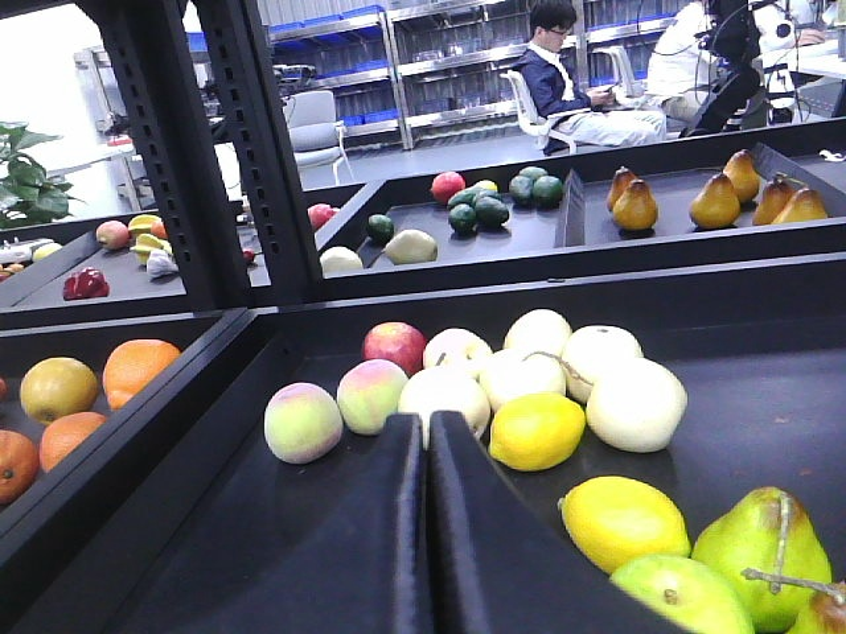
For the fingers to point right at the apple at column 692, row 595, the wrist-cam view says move down.
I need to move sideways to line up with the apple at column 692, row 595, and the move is 144mm right.
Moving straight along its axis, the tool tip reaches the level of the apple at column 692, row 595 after 165mm.
